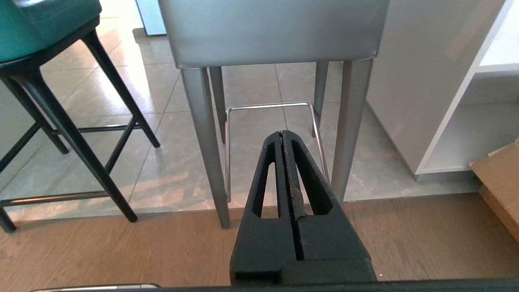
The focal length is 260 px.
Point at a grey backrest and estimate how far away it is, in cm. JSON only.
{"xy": [226, 33], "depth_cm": 44.9}
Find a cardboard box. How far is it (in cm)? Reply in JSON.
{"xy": [496, 169], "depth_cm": 72.8}
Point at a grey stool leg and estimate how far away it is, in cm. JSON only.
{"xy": [195, 78], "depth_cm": 51.1}
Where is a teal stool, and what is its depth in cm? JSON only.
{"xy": [43, 24], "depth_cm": 54.0}
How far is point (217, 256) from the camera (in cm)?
76.3
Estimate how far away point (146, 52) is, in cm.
192.0
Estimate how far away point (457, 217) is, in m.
0.814
